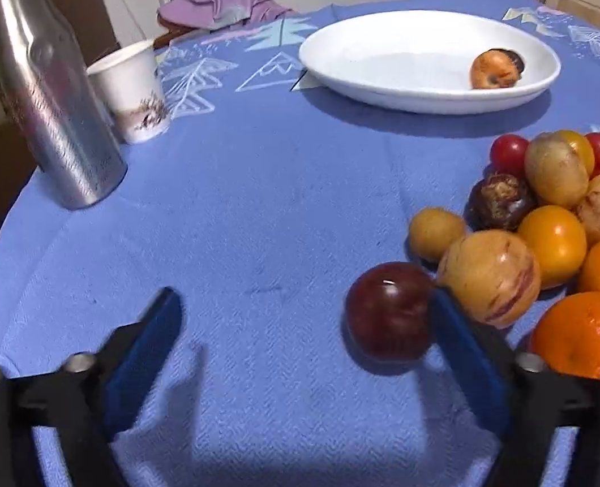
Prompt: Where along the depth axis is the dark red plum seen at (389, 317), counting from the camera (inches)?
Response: 4.6 in.

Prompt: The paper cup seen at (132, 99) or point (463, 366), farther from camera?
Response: The paper cup seen at (132, 99).

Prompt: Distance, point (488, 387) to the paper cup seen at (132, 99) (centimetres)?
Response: 31.8 cm.

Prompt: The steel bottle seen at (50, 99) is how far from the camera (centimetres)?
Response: 18.2 cm.

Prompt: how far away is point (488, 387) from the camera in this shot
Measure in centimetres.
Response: 6.8 cm.

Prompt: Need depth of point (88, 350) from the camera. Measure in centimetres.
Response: 15.7 cm.

